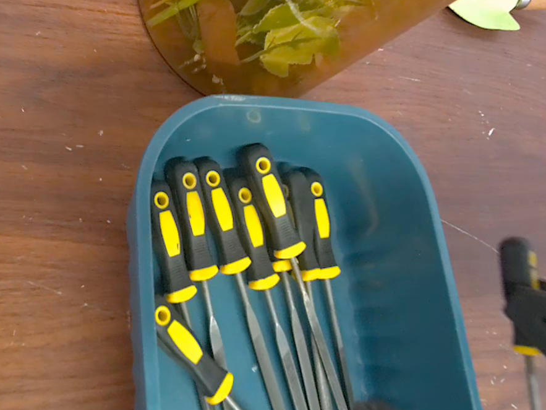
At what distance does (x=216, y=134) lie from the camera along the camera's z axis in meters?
0.229

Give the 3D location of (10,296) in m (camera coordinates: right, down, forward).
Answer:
(-0.128, 0.043, 0.184)

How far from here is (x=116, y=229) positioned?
0.723ft

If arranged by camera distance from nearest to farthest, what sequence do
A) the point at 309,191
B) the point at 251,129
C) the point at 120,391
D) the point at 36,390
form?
the point at 36,390
the point at 120,391
the point at 251,129
the point at 309,191

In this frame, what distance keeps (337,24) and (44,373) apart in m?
0.217

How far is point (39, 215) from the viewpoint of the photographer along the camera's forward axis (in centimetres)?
19.7

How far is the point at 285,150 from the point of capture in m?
0.263

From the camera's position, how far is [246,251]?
24.1 cm

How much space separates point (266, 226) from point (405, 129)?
18.1cm

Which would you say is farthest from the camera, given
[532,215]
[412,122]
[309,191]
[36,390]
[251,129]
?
[532,215]

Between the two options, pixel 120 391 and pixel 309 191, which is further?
pixel 309 191

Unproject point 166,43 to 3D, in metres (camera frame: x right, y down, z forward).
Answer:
(-0.068, -0.095, 0.252)

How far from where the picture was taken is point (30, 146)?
7.88 inches

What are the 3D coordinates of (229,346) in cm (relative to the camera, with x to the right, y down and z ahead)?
(-2.7, 7.4, 24.4)

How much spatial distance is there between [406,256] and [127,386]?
0.162 meters

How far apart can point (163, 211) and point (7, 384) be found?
0.351 feet

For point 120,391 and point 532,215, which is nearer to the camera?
point 120,391

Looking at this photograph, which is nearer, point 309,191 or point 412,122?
point 309,191

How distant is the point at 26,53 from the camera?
0.680 feet

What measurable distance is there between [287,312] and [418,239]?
0.267 feet

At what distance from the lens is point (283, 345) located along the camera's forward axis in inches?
10.12

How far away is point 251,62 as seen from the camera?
253mm

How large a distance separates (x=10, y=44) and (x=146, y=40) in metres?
0.084
